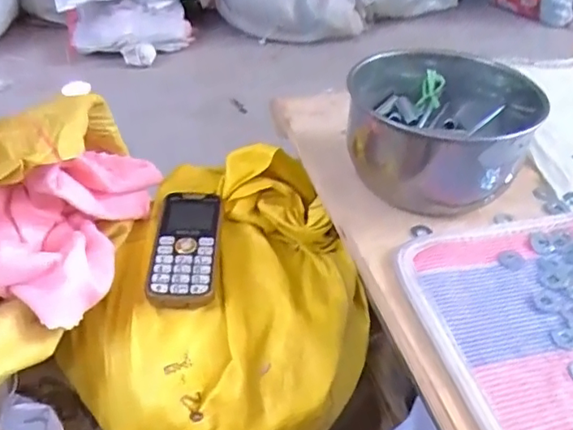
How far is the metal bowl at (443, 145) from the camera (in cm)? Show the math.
Edges: (348, 117), (547, 117)
Real size parallel to the image plane ≈ 18.3 cm
Size in pixels = 547 − 348 = 199 px
Focal length ≈ 560 px
Depth = focal length × real size ÷ size in pixels = 560 × 18.3 ÷ 199 = 51.5 cm
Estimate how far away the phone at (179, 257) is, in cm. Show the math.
Edges: (186, 193), (177, 307)
Real size parallel to the image plane ≈ 10.5 cm
Size in pixels = √((186 − 177)² + (307 − 193)²) = 114 px
Depth = focal length × real size ÷ size in pixels = 560 × 10.5 ÷ 114 = 51.6 cm
